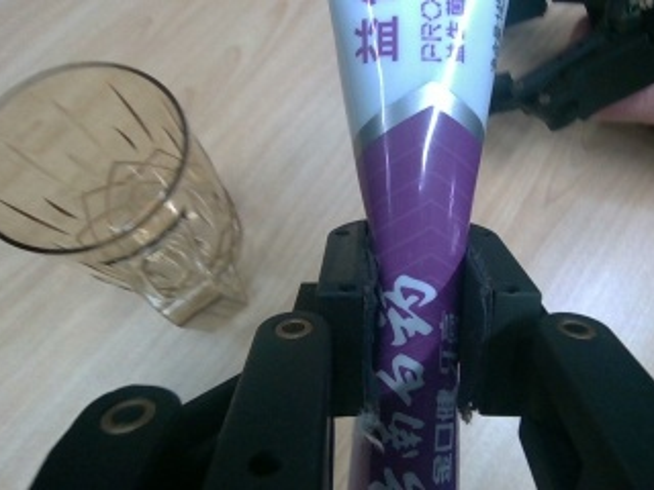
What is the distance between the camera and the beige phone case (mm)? Not visible.
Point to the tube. (415, 235)
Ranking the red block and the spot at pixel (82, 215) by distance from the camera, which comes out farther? No red block visible.
